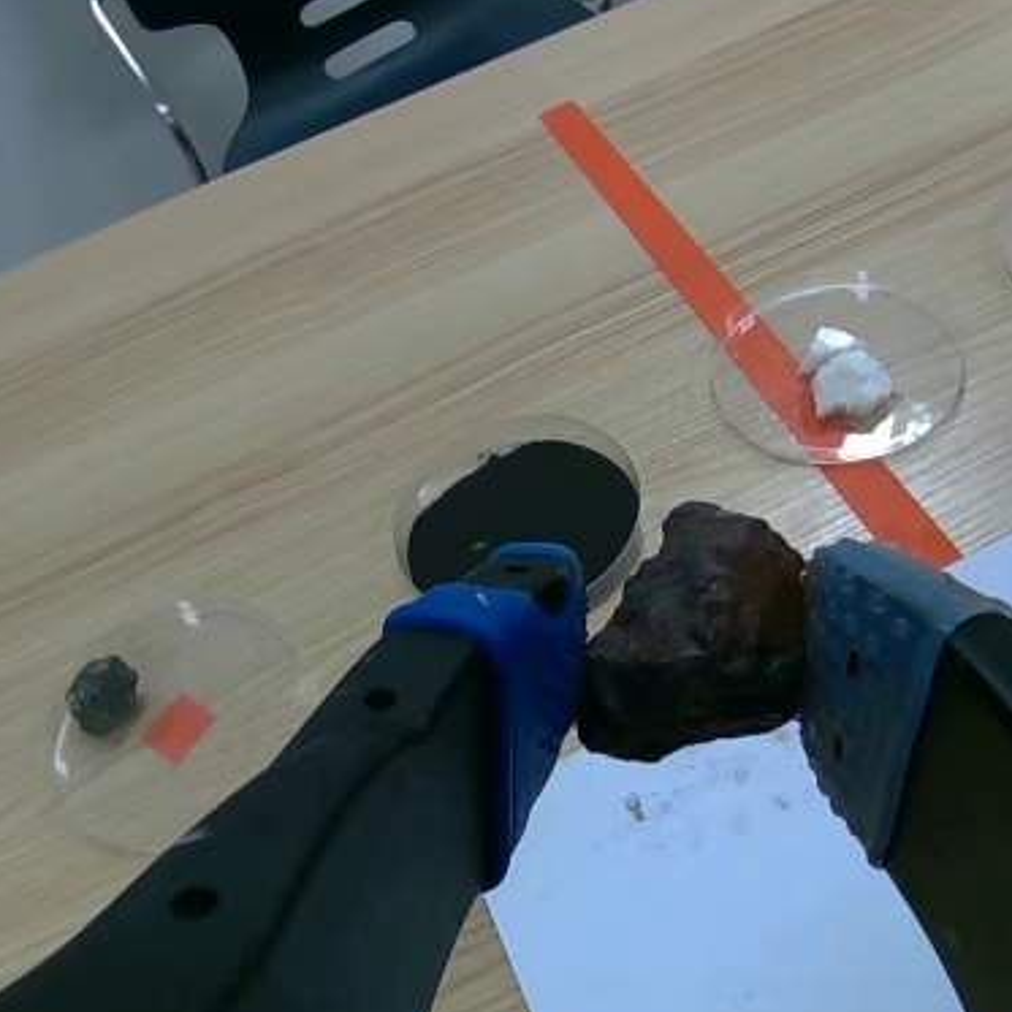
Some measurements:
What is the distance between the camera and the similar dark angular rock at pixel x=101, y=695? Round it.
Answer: 36 centimeters.
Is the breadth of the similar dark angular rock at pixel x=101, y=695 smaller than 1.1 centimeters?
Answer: No.
